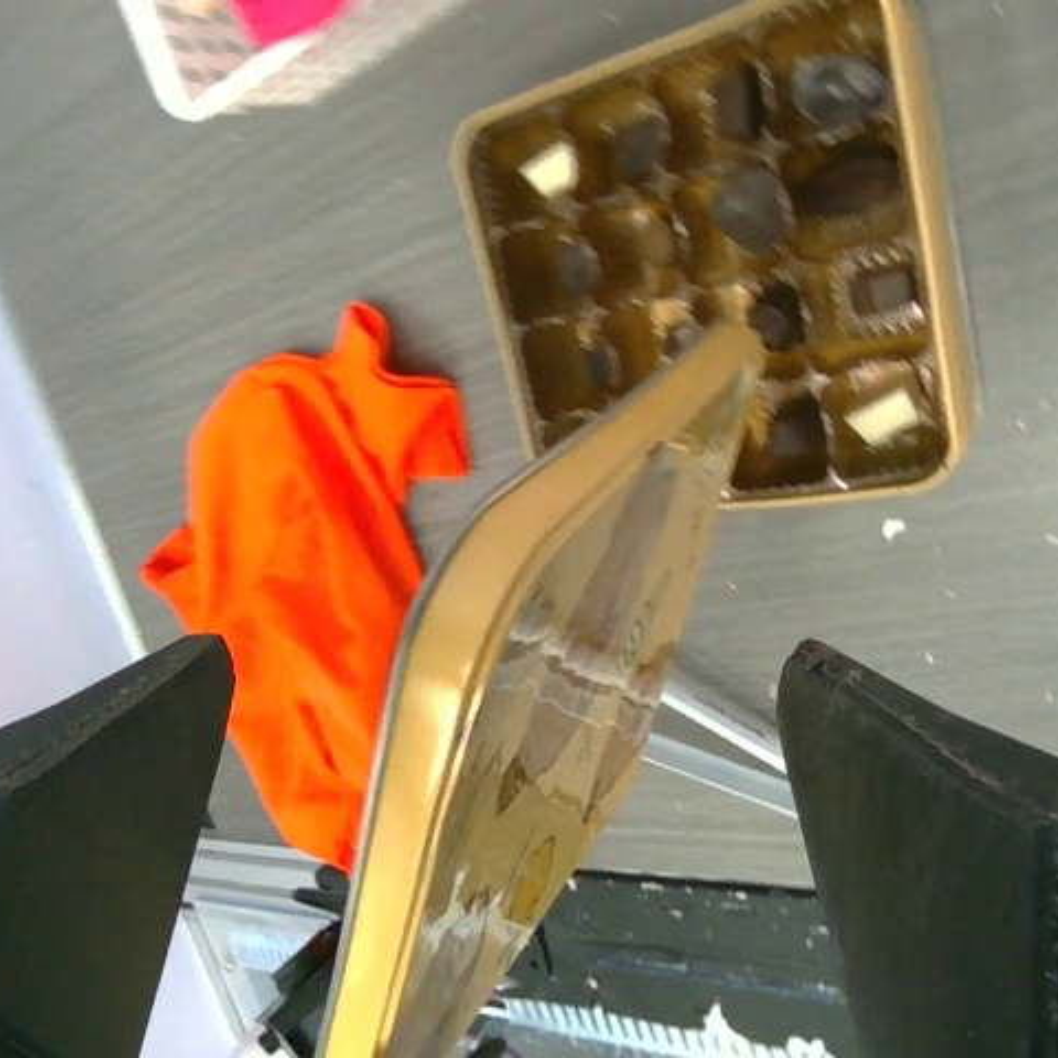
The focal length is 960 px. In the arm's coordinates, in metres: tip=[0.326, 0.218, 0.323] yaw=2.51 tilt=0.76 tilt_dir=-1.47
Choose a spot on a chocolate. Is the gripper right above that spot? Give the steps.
Chocolate: pixel (840, 87)
Where the gripper would land: (890, 387)
Gap right in the image ≈ -0.025 m
Gap up in the image ≈ 0.107 m
Image right, in the arm's axes = (cos(yaw), sin(yaw)) = (cos(2.51), sin(2.51)) = (-0.807, 0.590)
Image up, in the arm's axes = (-sin(yaw), cos(yaw)) = (-0.590, -0.807)
Move = gap right · image right + gap up · image up = -0.025 · (-0.807, 0.590) + 0.107 · (-0.590, -0.807) = (-0.043, -0.101) m
New position = tip + move = (0.326, 0.218) + (-0.043, -0.101) = (0.283, 0.117) m
Distance to move = √((-0.043)² + (-0.101)²) = 0.110 m
Lined up (within 0.02 m)? 0.110 ≥ 0.02, so no
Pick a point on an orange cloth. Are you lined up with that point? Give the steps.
Orange cloth: pixel (289, 567)
Where the gripper would land: (890, 387)
Gap right in the image ≈ -0.318 m
Gap up in the image ≈ -0.134 m
Image right, in the arm's axes = (cos(yaw), sin(yaw)) = (cos(2.51), sin(2.51)) = (-0.807, 0.590)
Image up, in the arm's axes = (-sin(yaw), cos(yaw)) = (-0.590, -0.807)
Move = gap right · image right + gap up · image up = -0.318 · (-0.807, 0.590) + (-0.134) · (-0.590, -0.807) = (0.336, -0.079) m
New position = tip + move = (0.326, 0.218) + (0.336, -0.079) = (0.662, 0.139) m
Distance to move = √(0.336² + (-0.079)²) = 0.345 m
Lined up (within 0.02 m)? 0.345 ≥ 0.02, so no
